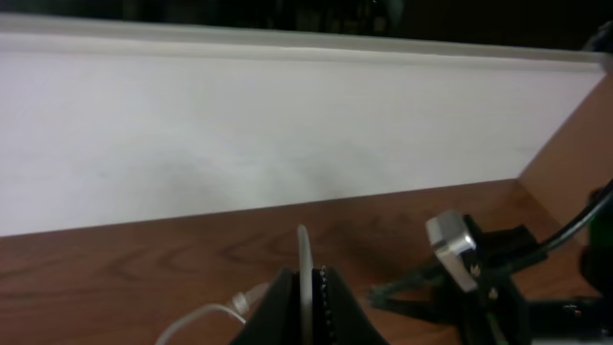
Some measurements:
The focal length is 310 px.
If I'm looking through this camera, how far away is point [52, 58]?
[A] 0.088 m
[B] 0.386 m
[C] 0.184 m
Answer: B
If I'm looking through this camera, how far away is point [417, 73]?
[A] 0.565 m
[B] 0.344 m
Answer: A
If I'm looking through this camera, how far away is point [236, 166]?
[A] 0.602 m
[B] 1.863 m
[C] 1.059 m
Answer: A
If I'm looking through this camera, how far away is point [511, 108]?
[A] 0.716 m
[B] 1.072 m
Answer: A
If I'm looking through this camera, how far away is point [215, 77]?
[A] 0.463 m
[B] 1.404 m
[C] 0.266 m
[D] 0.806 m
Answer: A
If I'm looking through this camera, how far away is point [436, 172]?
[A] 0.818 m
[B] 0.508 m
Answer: A
